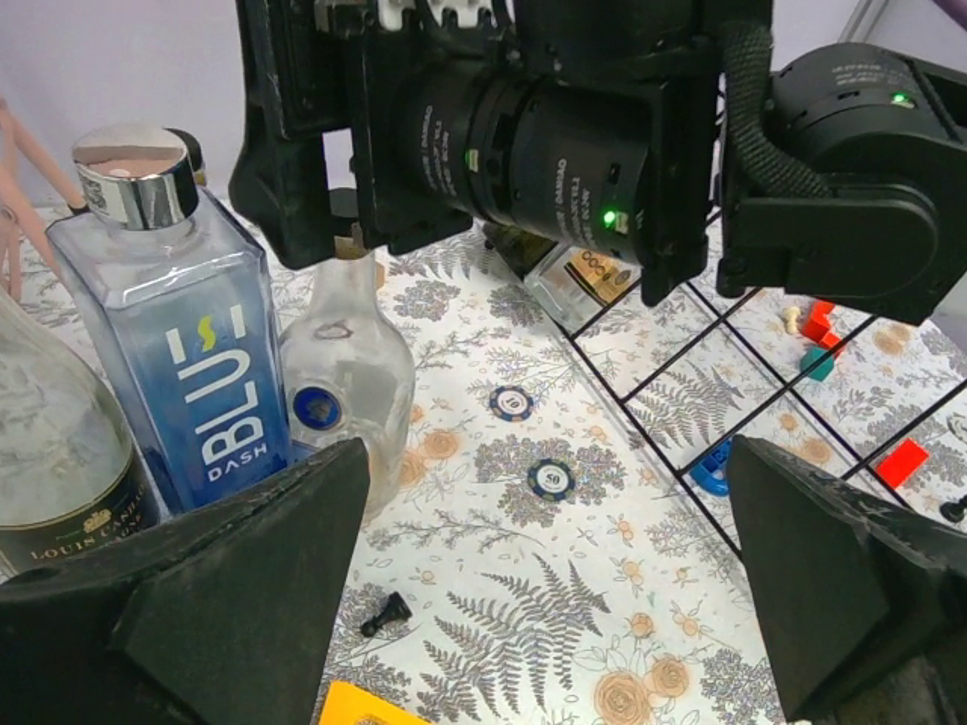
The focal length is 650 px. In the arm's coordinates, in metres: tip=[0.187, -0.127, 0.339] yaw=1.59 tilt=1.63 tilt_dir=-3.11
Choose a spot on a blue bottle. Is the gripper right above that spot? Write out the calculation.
Blue bottle: pixel (160, 257)
Where the gripper would land: below the picture
Offset right in the picture: about -0.132 m
Offset up in the picture: about 0.102 m
Picture right, in the arm's axes = (cos(yaw), sin(yaw)) = (cos(1.59), sin(1.59)) = (-0.019, 1.000)
Picture up, in the arm's axes = (-sin(yaw), cos(yaw)) = (-1.000, -0.019)
Move = offset right * picture right + offset up * picture up = -0.132 * (-0.019, 1.000) + 0.102 * (-1.000, -0.019) = (-0.099, -0.134) m
Goal = tip + move = (0.187, -0.127) + (-0.099, -0.134) = (0.088, -0.261) m
Length of the move = sqrt((-0.099)^2 + (-0.134)^2) = 0.167 m
Lined up (within 0.02 m)? 0.167 >= 0.02, so no
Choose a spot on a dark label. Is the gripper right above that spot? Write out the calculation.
Dark label: pixel (32, 544)
Where the gripper would land: below the picture
Offset right in the picture: about -0.215 m
Offset up in the picture: about 0.071 m
Picture right, in the arm's axes = (cos(yaw), sin(yaw)) = (cos(1.59), sin(1.59)) = (-0.019, 1.000)
Picture up, in the arm's axes = (-sin(yaw), cos(yaw)) = (-1.000, -0.019)
Move = offset right * picture right + offset up * picture up = -0.215 * (-0.019, 1.000) + 0.071 * (-1.000, -0.019) = (-0.067, -0.216) m
Goal = tip + move = (0.187, -0.127) + (-0.067, -0.216) = (0.120, -0.343) m
Length of the move = sqrt((-0.067)^2 + (-0.216)^2) = 0.226 m
Lined up (within 0.02 m)? 0.226 >= 0.02, so no
